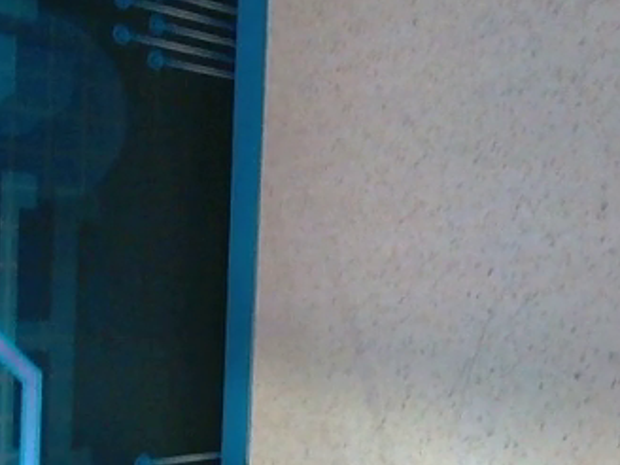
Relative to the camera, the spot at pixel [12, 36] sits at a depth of 72 cm.
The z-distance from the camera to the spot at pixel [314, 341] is 68 cm.
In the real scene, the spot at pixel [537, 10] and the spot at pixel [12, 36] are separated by 48 cm, point to point.
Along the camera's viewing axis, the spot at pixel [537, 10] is 51 cm out.
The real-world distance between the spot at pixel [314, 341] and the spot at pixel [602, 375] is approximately 29 cm.
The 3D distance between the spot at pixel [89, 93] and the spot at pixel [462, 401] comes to 48 cm.
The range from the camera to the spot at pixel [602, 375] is 44 cm.
